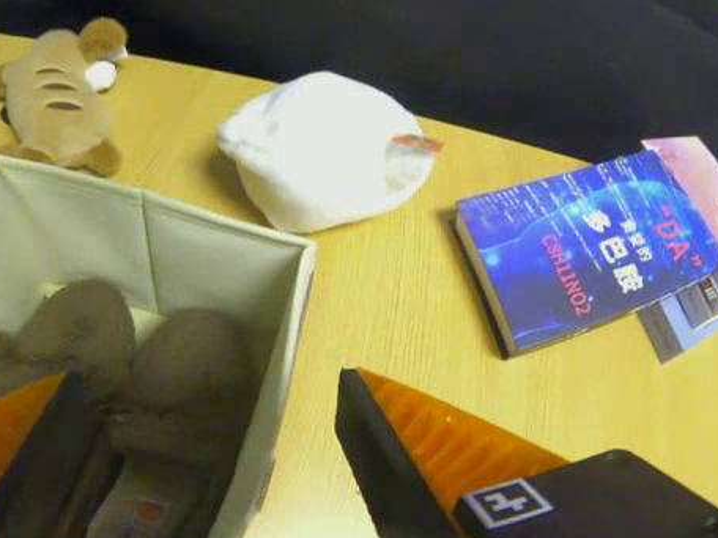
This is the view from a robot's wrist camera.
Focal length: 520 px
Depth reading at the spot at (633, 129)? It's roughly 27.7 inches from the lens.
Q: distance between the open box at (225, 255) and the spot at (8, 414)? Straight line: 6.7 inches.
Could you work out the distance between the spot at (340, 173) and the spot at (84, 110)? The distance is about 10.1 inches.
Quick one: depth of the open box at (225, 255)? Maybe 10.6 inches.
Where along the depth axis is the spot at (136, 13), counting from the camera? Approximately 21.1 inches.
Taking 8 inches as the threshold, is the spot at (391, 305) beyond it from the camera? yes
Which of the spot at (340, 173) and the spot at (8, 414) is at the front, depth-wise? The nearer one is the spot at (8, 414).
